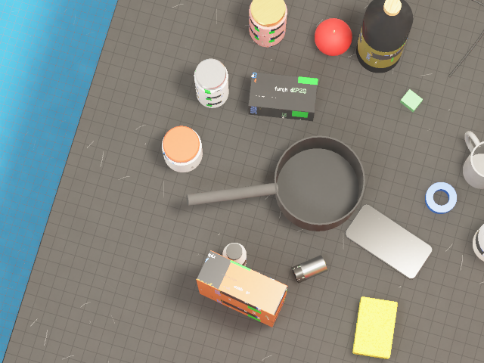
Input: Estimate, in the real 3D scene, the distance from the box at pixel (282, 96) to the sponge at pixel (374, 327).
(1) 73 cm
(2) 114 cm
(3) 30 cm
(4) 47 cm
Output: (4)
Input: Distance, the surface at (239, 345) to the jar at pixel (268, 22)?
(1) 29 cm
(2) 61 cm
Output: (2)
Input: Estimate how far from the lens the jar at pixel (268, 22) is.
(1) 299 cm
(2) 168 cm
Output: (1)
